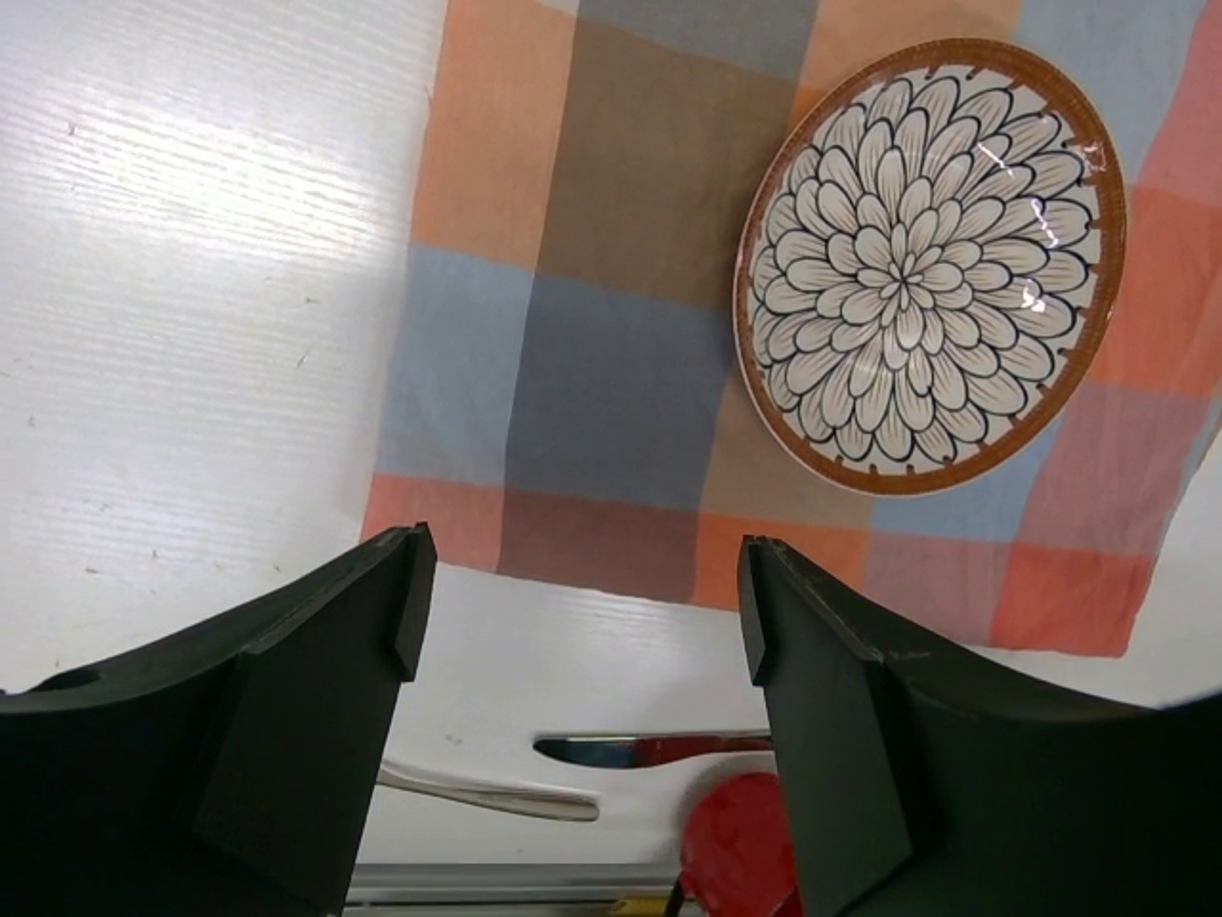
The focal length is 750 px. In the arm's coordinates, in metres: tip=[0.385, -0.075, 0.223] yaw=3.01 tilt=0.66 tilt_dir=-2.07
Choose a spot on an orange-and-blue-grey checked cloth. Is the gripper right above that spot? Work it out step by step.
Orange-and-blue-grey checked cloth: at (611, 365)
Spot straight below the gripper: (480, 384)
Error right in the image ≈ 0.061 m
Error up in the image ≈ 0.006 m
Image right, in the arm's axes = (cos(yaw), sin(yaw)) = (cos(3.01), sin(3.01)) = (-0.991, 0.131)
Image up, in the arm's axes = (-sin(yaw), cos(yaw)) = (-0.131, -0.991)
Move = error right · image right + error up · image up = 0.061 · (-0.991, 0.131) + 0.006 · (-0.131, -0.991) = (-0.061, 0.002) m
Target = tip + move = (0.385, -0.075) + (-0.061, 0.002) = (0.324, -0.073) m
Length of the move = √((-0.061)² + 0.002²) = 0.061 m
Lined up (within 0.02 m)? 0.061 ≥ 0.02, so no
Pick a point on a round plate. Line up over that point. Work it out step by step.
Round plate: at (930, 260)
Spot straight below the gripper: (480, 384)
Error right in the image ≈ 0.223 m
Error up in the image ≈ 0.055 m
Image right, in the arm's axes = (cos(yaw), sin(yaw)) = (cos(3.01), sin(3.01)) = (-0.991, 0.131)
Image up, in the arm's axes = (-sin(yaw), cos(yaw)) = (-0.131, -0.991)
Move = error right · image right + error up · image up = 0.223 · (-0.991, 0.131) + 0.055 · (-0.131, -0.991) = (-0.228, -0.025) m
Target = tip + move = (0.385, -0.075) + (-0.228, -0.025) = (0.157, -0.100) m
Length of the move = √((-0.228)² + (-0.025)²) = 0.229 m
Lined up before moving (within 0.02 m)? 0.229 ≥ 0.02, so no
